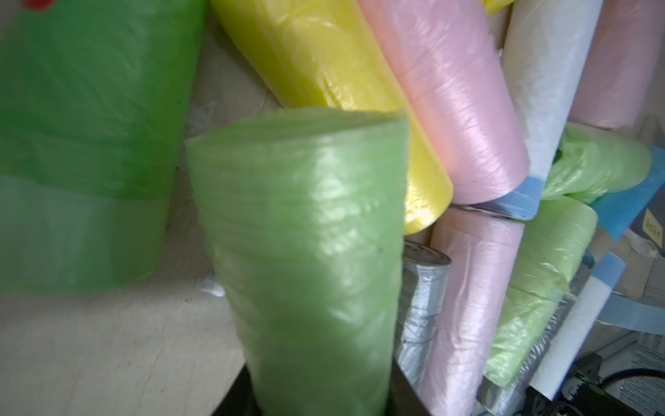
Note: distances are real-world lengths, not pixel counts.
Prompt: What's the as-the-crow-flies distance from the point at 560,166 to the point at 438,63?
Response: About 5.1 inches

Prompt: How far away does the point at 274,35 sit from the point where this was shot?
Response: About 3.0 inches

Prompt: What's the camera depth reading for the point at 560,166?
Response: About 6.0 inches

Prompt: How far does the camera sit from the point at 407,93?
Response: About 4.1 inches

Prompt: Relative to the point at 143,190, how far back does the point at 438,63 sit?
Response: About 1.0 inches

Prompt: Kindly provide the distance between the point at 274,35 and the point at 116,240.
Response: About 3.0 inches

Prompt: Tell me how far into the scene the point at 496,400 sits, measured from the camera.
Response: About 7.6 inches

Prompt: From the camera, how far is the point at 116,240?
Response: About 2.6 inches

